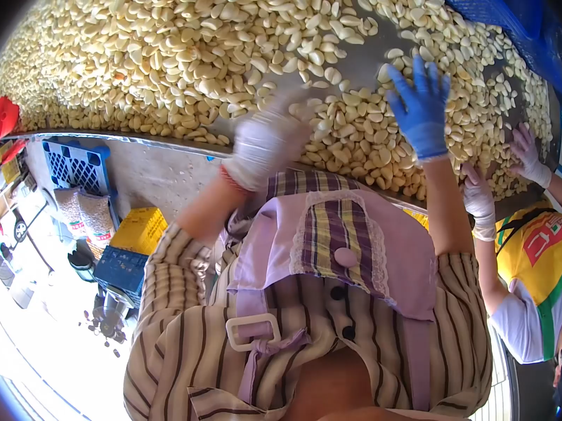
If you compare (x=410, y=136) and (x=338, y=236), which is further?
(x=410, y=136)

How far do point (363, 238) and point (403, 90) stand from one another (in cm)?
25.6

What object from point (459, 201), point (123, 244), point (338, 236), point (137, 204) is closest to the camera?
point (338, 236)

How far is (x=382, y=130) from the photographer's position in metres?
0.35

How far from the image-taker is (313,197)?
0.24 m

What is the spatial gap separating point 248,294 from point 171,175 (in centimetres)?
170.9

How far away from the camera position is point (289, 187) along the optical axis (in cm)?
33.3

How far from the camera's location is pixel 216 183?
286mm

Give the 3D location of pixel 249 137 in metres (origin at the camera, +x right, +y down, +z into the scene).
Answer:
(-0.043, -0.100, 0.279)

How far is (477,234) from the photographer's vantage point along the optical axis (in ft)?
1.19

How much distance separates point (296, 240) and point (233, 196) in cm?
15.4

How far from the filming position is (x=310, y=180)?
332mm

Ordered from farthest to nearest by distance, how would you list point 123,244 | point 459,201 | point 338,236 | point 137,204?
point 137,204, point 123,244, point 459,201, point 338,236

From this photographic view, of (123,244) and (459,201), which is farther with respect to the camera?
(123,244)

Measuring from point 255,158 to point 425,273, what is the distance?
0.24 m

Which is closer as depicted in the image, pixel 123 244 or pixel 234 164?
pixel 234 164

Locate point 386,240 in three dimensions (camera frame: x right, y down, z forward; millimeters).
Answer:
(106, 29, 197)

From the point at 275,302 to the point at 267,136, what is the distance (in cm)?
19.7

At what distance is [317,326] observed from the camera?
0.476 feet

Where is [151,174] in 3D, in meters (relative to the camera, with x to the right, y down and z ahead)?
(-1.144, -0.318, 1.642)

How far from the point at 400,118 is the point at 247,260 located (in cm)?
30.5

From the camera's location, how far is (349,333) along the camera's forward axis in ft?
0.47

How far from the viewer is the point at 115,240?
179.4 centimetres
